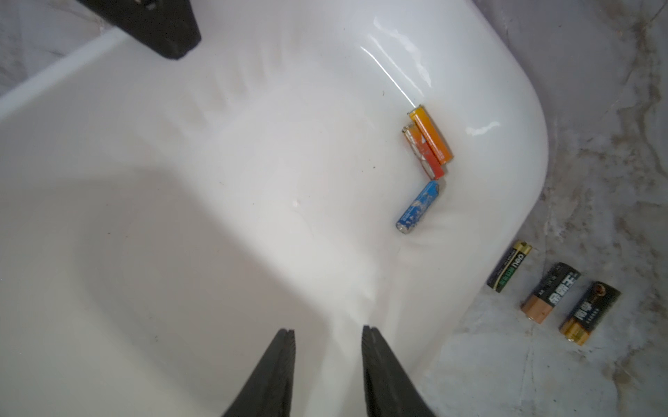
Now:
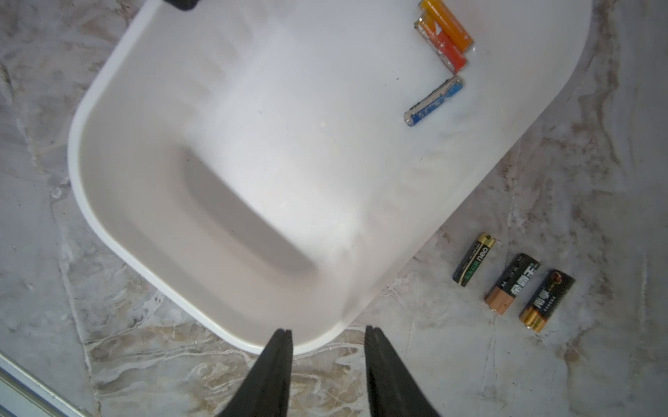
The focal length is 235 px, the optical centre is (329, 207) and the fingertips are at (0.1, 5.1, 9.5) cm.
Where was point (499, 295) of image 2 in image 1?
[536, 304]
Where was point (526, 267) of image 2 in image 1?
[565, 276]
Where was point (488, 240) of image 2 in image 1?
[524, 248]
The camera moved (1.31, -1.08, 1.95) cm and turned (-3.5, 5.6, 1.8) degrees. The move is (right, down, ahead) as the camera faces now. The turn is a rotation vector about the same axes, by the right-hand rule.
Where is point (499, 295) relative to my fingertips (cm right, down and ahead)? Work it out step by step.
Same point in image 1: (536, 304)
Lens distortion: small, but non-square pixels can throw off triangulation
Depth by eye ≈ 18.7 cm
Right of the camera ≈ 13.6 cm
Down from the camera ≈ 6.6 cm
From the fingertips = (right, down, depth) - fingertips = (13.6, 6.6, 18.7) - (0.1, 5.1, 9.5) = (13.5, 1.5, 9.2) cm
Between the fingers? no
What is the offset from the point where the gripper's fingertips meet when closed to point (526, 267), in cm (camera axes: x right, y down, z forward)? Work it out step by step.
Same point in image 1: (565, 276)
Lens distortion: small
With the camera's turn undone = (565, 276) rotated by (3.5, -5.6, -1.8) degrees = (522, 249)
Disparity in y = 249 - 267 = -18 px
Pixels from centre = 249 - 207 = 42 px
Depth = (focal length * move down - pixels from centre * move ahead) / disparity = (235 * (-1.08) - 42 * 1.95) / (-18) = (-253.8 - 81.9) / (-18) = -335.7 / (-18) = 18.6 cm
Right of the camera ≈ 15.7 cm
Down from the camera ≈ 4.5 cm
From the fingertips = (right, down, depth) - fingertips = (15.7, 4.5, 18.6) - (0.1, 5.1, 9.5) = (15.6, -0.6, 9.1) cm
Between the fingers? no
